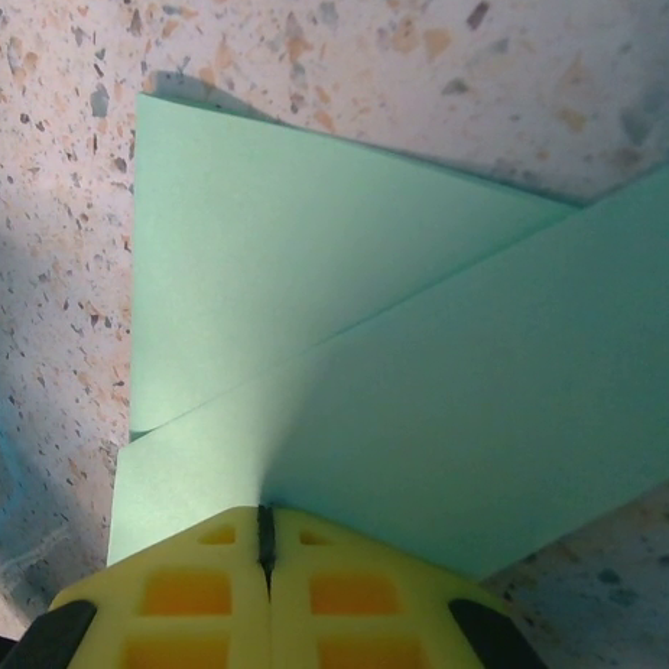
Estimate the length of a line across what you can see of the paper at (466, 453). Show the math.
True span: about 3.3 cm
Opposite edges: (393, 307), (519, 558)
Apparent span = sqrt((519 - 393)^2 + (558 - 307)^2) = 281 px
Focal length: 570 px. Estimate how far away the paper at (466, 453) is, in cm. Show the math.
Depth = focal length * true span / apparent span = 570 * 3.3 / 281 = 6.7 cm
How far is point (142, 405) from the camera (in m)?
0.106
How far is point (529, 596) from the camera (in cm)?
6.8
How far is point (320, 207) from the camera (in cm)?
6.9
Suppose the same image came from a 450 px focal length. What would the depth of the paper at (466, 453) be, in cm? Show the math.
Depth = focal length * true span / apparent span = 450 * 3.3 / 281 = 5.3 cm
